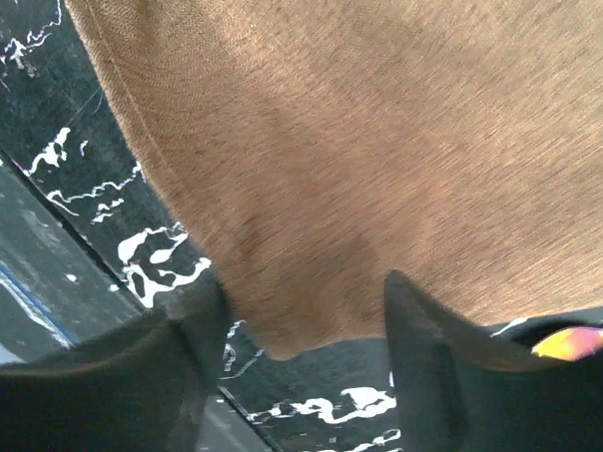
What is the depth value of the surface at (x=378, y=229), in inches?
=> 7.2
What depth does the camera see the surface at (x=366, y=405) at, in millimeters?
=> 248
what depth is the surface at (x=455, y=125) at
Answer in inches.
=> 6.5
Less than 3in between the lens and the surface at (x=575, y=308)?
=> no
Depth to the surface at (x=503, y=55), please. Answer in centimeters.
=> 15.2
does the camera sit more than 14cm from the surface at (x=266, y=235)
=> yes
